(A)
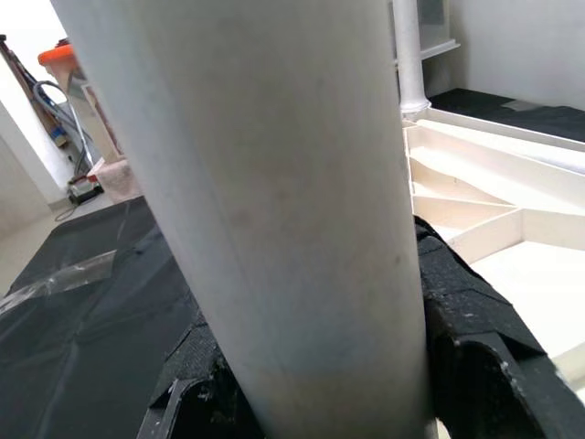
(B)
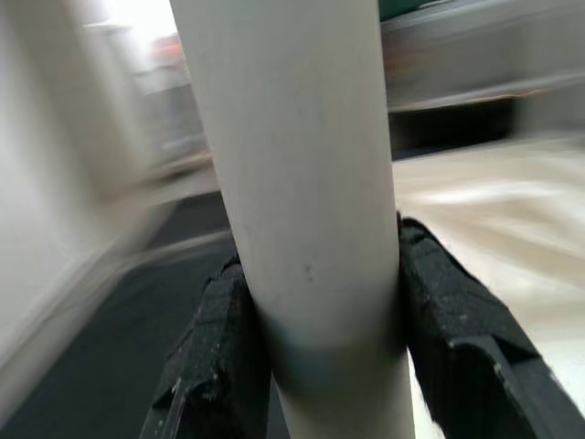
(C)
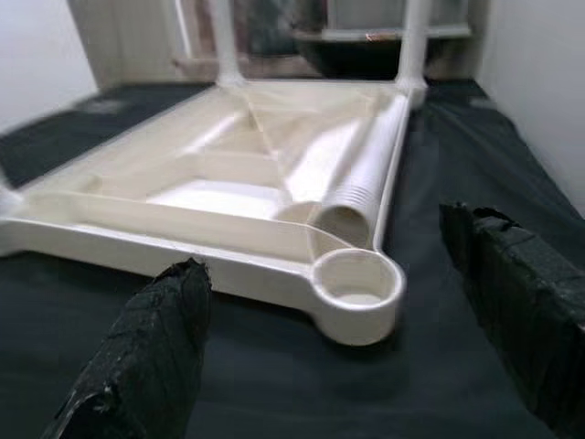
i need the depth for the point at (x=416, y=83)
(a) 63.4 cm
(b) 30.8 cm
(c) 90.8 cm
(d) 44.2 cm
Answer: a
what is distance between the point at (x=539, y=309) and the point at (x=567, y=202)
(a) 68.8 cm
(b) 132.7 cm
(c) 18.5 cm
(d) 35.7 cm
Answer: d
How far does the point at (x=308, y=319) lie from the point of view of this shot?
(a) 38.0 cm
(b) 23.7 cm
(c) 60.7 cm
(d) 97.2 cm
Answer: b
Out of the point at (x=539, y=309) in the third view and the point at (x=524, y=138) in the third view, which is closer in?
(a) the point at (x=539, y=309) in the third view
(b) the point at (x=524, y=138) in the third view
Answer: a
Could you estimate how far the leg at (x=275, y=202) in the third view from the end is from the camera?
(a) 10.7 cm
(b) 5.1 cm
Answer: b
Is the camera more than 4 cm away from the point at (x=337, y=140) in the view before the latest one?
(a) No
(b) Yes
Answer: b
